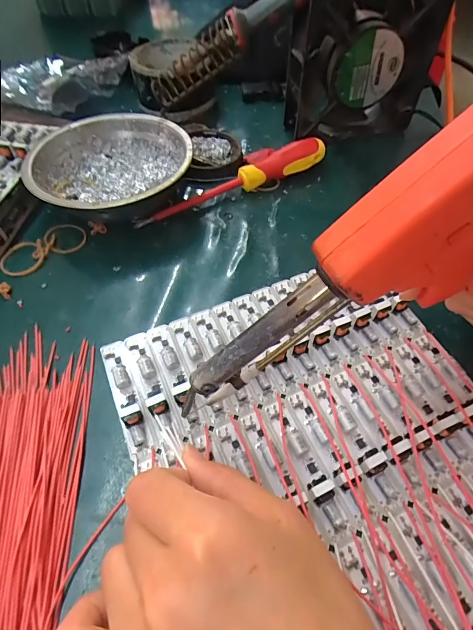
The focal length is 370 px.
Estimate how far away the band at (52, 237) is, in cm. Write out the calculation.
Edge pixels: (43, 239), (87, 239)
Physical size ≈ 3.4 cm
Size in the image = 87 − 43 = 44 px
Depth = focal length × physical size ÷ size in the image = 370 × 3.4 ÷ 44 = 28.6 cm
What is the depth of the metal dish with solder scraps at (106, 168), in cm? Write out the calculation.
Edge pixels: (21, 176), (192, 148)
Physical size ≈ 14.3 cm
Size in the image = √((192 − 21)² + (176 − 148)²) = 173 px
Depth = focal length × physical size ÷ size in the image = 370 × 14.3 ÷ 173 = 30.6 cm
